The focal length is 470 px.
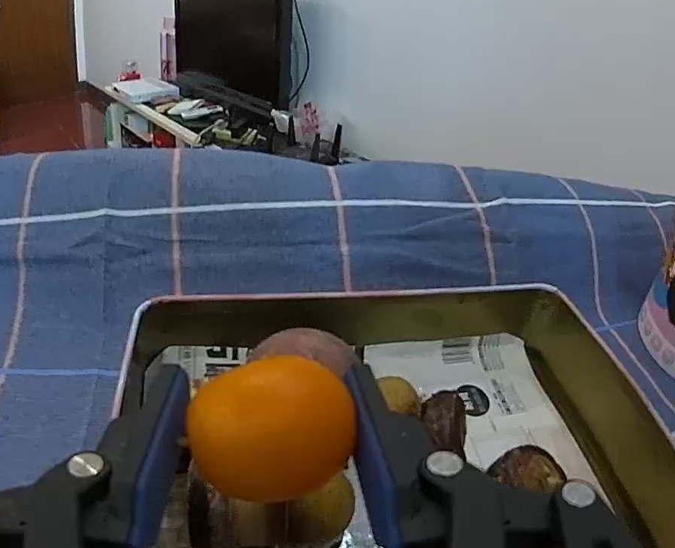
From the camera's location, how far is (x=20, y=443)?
15.1 centimetres

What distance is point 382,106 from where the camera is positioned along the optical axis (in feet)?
4.272

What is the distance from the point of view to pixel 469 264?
0.861 ft

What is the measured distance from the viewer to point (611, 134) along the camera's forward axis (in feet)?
2.795

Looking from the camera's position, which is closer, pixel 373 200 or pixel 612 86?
pixel 373 200

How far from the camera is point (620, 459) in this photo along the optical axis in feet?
0.540

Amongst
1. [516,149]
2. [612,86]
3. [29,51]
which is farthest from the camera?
[29,51]

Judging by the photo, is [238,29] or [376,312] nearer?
[376,312]

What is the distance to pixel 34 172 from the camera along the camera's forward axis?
0.225 meters

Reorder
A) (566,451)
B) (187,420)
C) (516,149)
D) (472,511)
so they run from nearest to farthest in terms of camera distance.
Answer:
(472,511), (187,420), (566,451), (516,149)

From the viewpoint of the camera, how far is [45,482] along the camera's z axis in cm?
6.2

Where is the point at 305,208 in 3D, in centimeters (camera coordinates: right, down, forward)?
(-1.7, -3.5, 24.9)

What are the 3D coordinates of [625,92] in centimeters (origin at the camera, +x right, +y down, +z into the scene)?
(63.1, -36.9, 79.4)

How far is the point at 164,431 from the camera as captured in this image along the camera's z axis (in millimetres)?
86

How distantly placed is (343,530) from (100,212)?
0.196 meters

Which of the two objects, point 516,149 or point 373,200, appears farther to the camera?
point 516,149

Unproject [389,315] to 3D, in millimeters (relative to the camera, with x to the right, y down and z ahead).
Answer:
(24, 19, 210)

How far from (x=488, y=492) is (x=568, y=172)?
1059 millimetres

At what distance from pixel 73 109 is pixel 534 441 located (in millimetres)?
3854

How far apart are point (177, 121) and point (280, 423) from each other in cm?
165.4

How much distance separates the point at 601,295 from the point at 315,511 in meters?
0.251

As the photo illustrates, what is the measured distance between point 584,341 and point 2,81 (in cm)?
428.3

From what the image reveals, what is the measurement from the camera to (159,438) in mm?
83
